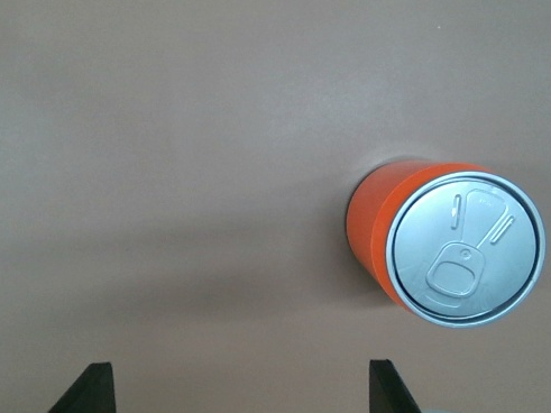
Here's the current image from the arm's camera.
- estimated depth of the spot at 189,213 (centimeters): 65
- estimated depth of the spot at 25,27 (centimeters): 62
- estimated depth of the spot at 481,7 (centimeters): 61
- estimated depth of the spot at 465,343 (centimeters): 67
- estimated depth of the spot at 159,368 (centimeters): 68
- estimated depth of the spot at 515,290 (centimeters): 45
